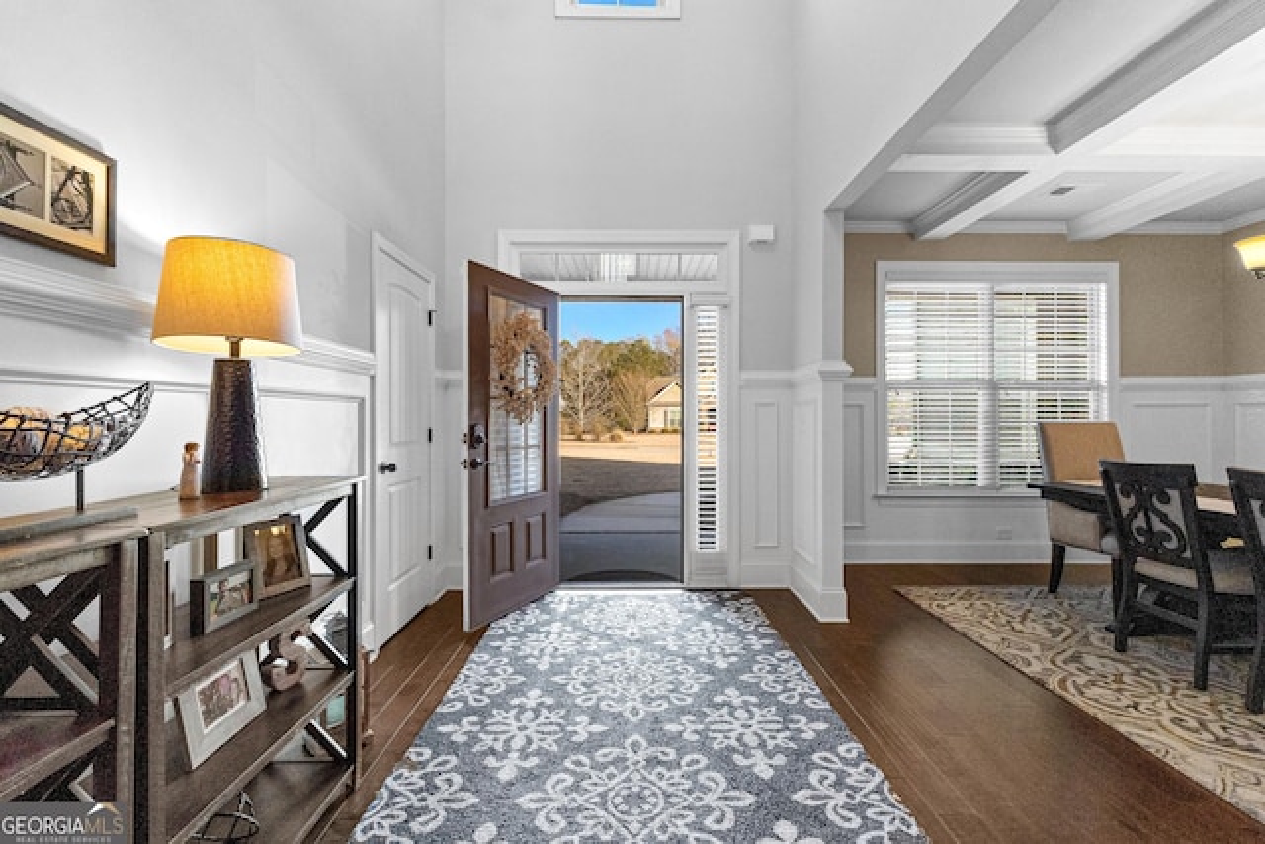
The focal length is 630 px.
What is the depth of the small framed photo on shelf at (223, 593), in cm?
155.4
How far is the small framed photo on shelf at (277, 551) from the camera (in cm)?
183.0
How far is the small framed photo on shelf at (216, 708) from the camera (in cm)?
156.0
